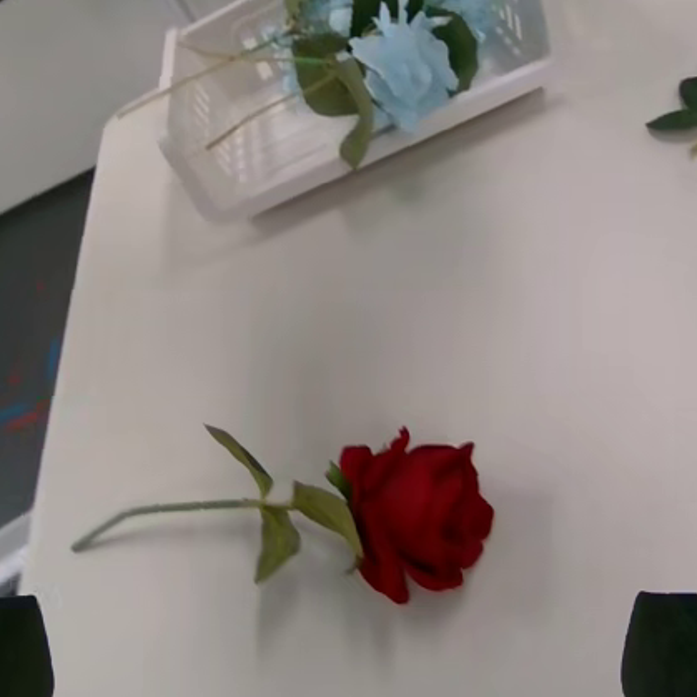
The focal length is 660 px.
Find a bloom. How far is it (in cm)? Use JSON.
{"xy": [408, 74], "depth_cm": 54.2}
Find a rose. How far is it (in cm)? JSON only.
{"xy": [433, 516], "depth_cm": 32.1}
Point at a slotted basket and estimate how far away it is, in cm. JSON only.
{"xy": [286, 150], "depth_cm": 68.7}
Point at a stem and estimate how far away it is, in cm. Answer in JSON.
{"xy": [200, 506], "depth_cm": 43.8}
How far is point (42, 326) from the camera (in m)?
2.069
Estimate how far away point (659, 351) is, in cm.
38.6
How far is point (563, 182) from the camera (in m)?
0.506
